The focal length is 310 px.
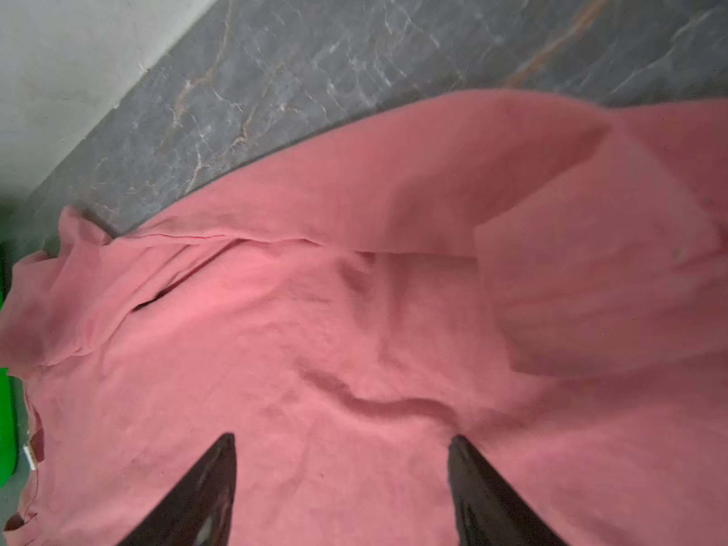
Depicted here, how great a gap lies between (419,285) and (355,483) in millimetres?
102

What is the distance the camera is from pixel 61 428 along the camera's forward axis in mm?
294

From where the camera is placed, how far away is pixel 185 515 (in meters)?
0.062

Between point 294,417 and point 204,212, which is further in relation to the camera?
point 204,212

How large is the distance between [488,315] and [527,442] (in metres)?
0.049

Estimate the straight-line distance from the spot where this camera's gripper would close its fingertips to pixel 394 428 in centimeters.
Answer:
6.5

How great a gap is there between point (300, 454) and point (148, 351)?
159 mm

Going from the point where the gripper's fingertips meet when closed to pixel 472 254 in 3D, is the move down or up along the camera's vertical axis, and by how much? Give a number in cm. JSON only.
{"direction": "up", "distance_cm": 5.8}

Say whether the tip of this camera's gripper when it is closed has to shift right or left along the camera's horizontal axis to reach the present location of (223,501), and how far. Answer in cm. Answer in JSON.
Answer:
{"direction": "left", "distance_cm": 3.0}

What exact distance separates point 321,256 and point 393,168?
0.193 ft

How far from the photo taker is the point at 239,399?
0.636 feet

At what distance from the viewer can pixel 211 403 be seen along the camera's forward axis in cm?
20.4

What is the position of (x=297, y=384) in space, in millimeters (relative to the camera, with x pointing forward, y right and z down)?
(175, -39, 61)

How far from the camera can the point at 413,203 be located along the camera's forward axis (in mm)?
148

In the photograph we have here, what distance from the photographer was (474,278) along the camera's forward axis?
0.140 metres

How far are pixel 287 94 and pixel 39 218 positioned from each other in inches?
15.02

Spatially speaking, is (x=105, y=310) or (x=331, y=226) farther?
(x=105, y=310)

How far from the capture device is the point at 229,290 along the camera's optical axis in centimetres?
19.5

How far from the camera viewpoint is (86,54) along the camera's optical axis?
0.847ft

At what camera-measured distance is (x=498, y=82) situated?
0.457 ft

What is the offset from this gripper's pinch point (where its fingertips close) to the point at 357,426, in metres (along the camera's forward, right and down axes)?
(0.065, 0.004, 0.024)

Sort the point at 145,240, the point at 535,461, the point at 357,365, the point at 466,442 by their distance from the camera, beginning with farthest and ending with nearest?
the point at 145,240
the point at 357,365
the point at 535,461
the point at 466,442

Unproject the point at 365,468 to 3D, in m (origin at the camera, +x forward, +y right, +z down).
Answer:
(0.156, 0.000, 0.093)

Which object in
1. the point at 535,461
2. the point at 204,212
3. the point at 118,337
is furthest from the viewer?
the point at 118,337

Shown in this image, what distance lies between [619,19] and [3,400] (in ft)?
2.055

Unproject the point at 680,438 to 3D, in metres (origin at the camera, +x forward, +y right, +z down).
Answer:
(0.111, 0.106, 0.052)

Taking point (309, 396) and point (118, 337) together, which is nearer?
point (309, 396)
